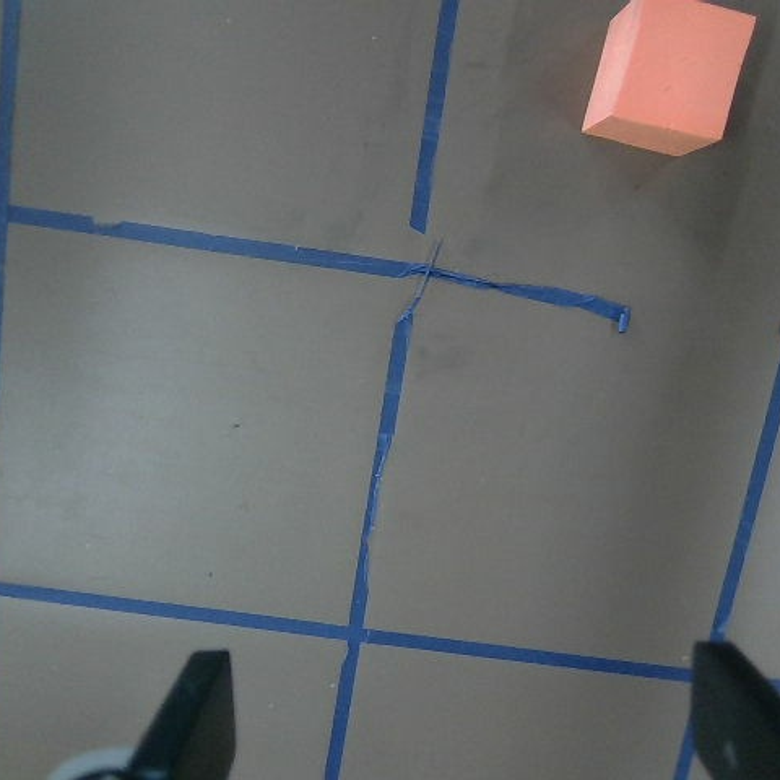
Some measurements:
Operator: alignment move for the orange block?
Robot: Right: 4.8 inches, then up: 8.0 inches.
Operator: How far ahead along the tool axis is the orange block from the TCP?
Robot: Roughly 9.3 inches.
